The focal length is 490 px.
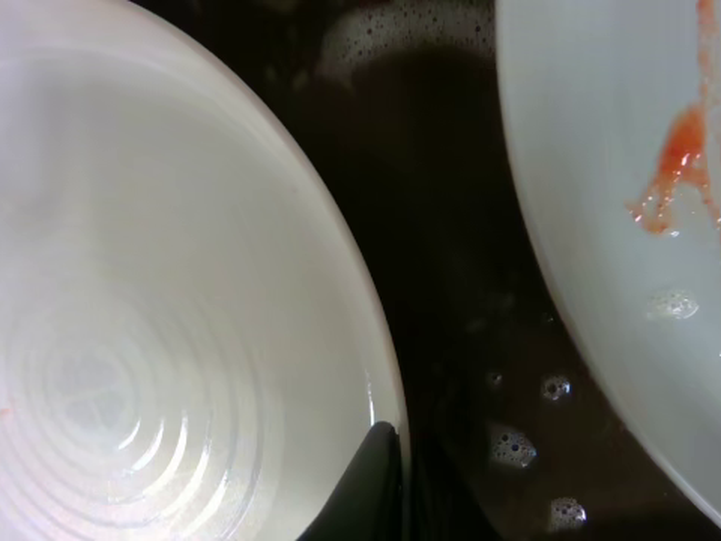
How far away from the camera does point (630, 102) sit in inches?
3.06

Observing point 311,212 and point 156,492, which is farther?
point 156,492

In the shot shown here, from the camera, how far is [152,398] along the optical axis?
126 mm

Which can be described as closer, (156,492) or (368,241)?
(368,241)

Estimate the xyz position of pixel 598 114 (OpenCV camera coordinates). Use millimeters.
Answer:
(41, -27, 80)

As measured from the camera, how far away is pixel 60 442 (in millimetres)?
138

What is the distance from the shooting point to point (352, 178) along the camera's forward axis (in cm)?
10.0

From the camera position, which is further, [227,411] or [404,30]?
[227,411]

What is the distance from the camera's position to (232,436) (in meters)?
0.12

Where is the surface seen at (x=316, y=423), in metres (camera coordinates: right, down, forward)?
(-0.010, 0.034, 0.111)

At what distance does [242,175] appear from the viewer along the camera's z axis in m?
0.11

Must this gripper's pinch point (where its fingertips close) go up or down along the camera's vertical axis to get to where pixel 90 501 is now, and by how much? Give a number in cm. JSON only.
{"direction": "down", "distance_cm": 2.7}

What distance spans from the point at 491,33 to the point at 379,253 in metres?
0.05

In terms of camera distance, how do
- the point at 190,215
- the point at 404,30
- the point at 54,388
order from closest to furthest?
the point at 404,30 < the point at 190,215 < the point at 54,388

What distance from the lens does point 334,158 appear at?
0.10 meters

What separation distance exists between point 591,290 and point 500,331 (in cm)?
1.8

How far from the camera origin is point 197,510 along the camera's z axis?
4.87 inches

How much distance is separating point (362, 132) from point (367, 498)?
6.6cm

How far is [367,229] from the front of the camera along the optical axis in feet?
0.33

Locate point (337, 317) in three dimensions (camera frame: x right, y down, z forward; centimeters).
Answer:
(-0.5, 1.0, 10.6)

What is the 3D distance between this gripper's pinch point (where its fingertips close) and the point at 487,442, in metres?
0.02

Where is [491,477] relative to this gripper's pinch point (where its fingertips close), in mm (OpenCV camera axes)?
(18, 7, 1)

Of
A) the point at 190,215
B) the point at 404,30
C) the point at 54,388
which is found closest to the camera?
the point at 404,30

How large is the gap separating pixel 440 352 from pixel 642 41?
0.215ft

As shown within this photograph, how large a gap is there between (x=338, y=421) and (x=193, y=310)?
44mm

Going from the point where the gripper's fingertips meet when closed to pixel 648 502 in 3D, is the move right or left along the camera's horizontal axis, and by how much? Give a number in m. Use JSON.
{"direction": "right", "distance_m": 0.045}
